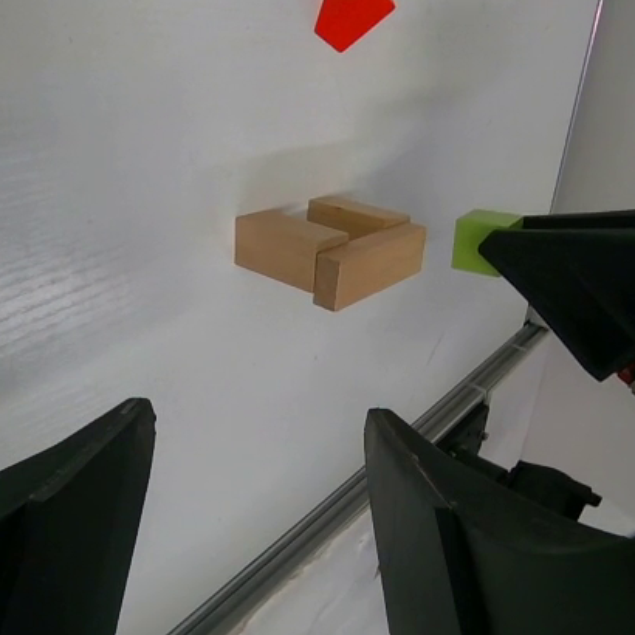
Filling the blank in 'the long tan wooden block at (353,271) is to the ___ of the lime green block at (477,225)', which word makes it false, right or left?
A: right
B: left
A
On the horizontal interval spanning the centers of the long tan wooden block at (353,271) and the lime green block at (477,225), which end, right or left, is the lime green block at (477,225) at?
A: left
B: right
B
